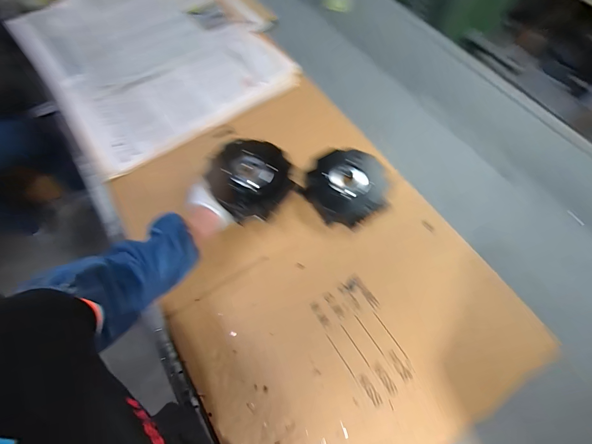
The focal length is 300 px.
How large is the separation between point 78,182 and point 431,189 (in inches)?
57.53

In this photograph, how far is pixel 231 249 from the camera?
23.90 inches

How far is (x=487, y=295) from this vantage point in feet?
1.922

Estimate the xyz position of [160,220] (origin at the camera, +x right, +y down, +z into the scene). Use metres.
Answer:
(-0.218, -0.003, 0.487)

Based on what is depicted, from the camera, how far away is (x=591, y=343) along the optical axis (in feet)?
2.287

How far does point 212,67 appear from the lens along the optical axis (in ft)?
2.752

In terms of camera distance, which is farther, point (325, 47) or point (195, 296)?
point (325, 47)

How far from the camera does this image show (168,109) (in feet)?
2.589

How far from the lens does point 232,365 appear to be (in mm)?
534

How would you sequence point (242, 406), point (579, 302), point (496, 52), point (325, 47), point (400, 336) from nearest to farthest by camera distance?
1. point (242, 406)
2. point (400, 336)
3. point (579, 302)
4. point (325, 47)
5. point (496, 52)

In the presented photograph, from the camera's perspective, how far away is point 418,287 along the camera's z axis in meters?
0.617

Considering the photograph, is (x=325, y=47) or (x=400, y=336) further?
(x=325, y=47)

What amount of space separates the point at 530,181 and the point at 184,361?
91.9 cm

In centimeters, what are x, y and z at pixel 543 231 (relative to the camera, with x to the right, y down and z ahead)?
(65.2, 2.6, 79.7)

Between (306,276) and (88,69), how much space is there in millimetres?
834

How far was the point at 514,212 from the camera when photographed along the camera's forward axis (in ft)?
2.714

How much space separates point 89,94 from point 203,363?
726 mm

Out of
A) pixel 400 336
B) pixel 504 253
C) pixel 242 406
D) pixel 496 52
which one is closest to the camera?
pixel 242 406

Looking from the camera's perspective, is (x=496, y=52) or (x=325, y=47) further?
(x=496, y=52)

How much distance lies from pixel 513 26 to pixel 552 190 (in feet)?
4.138

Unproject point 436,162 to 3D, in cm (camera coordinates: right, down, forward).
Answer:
(42.2, -18.0, 91.2)

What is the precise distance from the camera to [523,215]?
0.817 meters

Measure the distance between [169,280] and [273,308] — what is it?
0.202 m
